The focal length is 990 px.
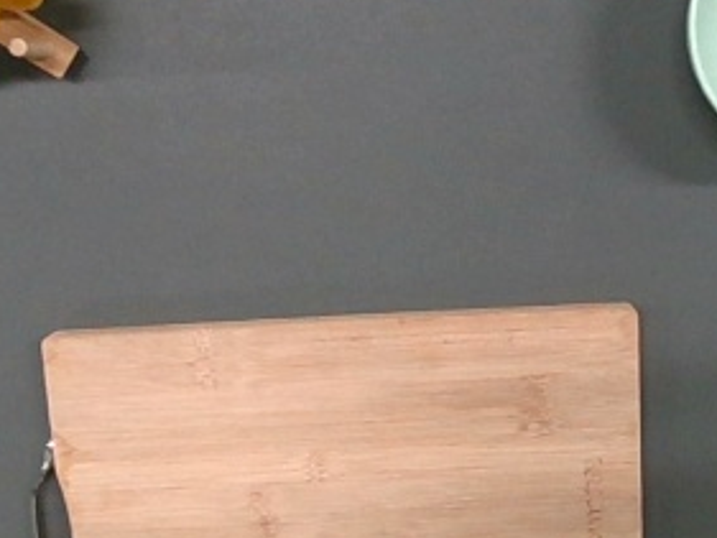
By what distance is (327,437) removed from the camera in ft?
1.817

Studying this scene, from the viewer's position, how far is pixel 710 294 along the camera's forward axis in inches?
21.55

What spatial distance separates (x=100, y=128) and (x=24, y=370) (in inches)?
5.80

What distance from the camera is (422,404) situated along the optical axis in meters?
0.548

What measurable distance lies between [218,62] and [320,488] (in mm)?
243

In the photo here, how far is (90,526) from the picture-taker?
570 mm

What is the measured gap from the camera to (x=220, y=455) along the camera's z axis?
55.9cm

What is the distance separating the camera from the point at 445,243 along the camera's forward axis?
54.8 cm

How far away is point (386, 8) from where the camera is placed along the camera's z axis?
0.529 metres

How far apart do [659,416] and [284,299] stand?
22.2 cm

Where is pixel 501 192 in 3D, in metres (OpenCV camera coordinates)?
(0.078, -0.042, 0.542)

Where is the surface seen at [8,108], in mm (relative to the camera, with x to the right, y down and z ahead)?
(-194, -89, 544)

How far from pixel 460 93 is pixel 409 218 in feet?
0.240

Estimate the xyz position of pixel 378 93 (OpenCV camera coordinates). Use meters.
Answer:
(0.011, -0.095, 0.536)

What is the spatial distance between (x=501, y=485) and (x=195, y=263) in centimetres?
21.1

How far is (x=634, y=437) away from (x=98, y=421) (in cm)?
29.9

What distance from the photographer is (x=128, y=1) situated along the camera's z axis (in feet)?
1.748

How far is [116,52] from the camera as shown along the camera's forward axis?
1.763ft
